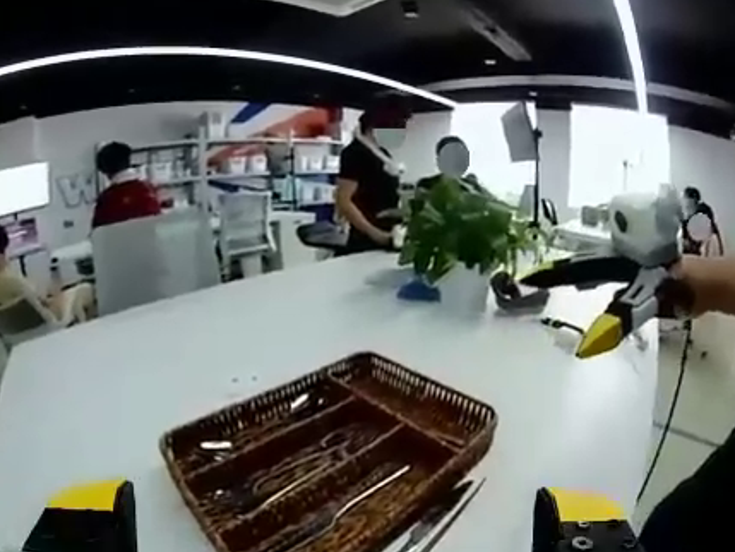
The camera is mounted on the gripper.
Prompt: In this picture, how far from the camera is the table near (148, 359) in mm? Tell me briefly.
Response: Its depth is about 615 mm.

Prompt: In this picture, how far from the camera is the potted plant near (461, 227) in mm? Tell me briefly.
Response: Its depth is about 809 mm.

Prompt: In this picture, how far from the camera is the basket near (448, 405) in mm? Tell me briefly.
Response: Its depth is about 470 mm.

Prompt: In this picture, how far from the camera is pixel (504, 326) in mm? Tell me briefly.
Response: Its depth is about 806 mm.

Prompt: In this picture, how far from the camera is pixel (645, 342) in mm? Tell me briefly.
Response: Its depth is about 663 mm.

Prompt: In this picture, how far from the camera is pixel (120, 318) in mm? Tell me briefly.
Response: Its depth is about 832 mm.

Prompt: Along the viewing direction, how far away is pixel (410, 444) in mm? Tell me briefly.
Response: The depth is 399 mm.

